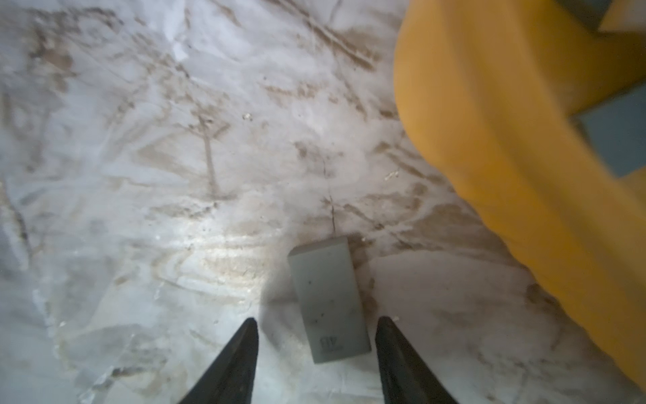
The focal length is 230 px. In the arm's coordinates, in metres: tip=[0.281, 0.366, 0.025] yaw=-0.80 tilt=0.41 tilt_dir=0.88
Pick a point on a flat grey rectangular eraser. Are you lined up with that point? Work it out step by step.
Flat grey rectangular eraser: pixel (326, 295)
Spot straight below the gripper: (320, 330)
Error right in the picture: about 0.003 m
Error up in the picture: about 0.016 m
Picture right, in the arm's axes = (cos(yaw), sin(yaw)) = (cos(-0.80), sin(-0.80)) = (0.697, -0.717)
Picture up, in the arm's axes = (-sin(yaw), cos(yaw)) = (0.717, 0.697)
Move = error right * picture right + error up * picture up = 0.003 * (0.697, -0.717) + 0.016 * (0.717, 0.697) = (0.014, 0.009) m
Goal = tip + move = (0.281, 0.366) + (0.014, 0.009) = (0.295, 0.375) m
Distance to move = sqrt(0.014^2 + 0.009^2) = 0.017 m
Lined up (within 0.02 m)? 0.017 < 0.02, so yes
